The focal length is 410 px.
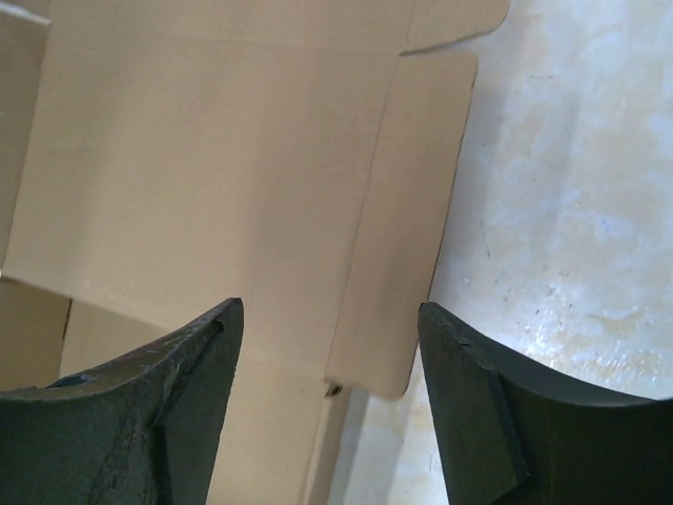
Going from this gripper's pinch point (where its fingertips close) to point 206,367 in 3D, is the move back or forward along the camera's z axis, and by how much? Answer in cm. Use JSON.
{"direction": "back", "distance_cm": 4.3}

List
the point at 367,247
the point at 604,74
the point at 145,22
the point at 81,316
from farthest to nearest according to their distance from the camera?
the point at 81,316, the point at 145,22, the point at 604,74, the point at 367,247

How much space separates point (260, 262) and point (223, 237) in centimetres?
3.1

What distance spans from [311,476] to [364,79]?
256 millimetres

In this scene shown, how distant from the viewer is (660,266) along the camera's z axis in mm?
226

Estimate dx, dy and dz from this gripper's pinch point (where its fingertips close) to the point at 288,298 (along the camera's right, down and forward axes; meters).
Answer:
(-0.021, 0.002, 0.068)

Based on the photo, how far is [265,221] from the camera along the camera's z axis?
233 millimetres

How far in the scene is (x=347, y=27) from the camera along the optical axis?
8.98 inches

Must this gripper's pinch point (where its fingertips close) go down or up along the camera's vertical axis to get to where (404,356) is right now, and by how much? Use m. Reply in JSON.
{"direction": "down", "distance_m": 0.027}

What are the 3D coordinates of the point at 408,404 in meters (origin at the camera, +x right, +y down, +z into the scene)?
(0.047, 0.098, 0.270)

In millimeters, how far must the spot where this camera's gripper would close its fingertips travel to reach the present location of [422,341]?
35

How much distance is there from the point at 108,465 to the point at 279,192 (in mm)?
182

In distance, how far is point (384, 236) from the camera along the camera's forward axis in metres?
0.203

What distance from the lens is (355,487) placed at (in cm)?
28.2

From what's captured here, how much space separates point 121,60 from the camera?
0.881 feet

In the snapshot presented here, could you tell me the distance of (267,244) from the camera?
0.229 m

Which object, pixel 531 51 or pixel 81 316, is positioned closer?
pixel 531 51

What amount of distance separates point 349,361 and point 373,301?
3.2 centimetres

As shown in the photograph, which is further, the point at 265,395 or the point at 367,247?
the point at 265,395

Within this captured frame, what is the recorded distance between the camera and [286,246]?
0.222 m

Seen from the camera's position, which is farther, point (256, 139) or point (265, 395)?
point (265, 395)

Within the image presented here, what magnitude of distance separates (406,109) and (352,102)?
0.031 m

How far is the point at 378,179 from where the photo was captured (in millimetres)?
206

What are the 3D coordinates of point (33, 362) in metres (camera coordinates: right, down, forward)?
(-0.241, 0.085, 0.323)

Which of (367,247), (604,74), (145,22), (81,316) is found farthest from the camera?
(81,316)

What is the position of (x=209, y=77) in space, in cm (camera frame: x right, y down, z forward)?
(-7.7, -10.9, 25.0)

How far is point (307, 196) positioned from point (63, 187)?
174mm
